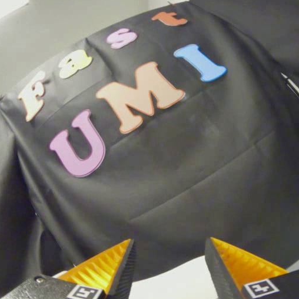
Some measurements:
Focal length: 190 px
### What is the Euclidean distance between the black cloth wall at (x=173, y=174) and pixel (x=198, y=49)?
~67.1 centimeters

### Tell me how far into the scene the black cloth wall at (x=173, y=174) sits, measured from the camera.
~65.9 centimeters

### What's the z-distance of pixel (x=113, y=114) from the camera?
~76.3 centimeters

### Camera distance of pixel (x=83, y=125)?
~77.8 centimeters

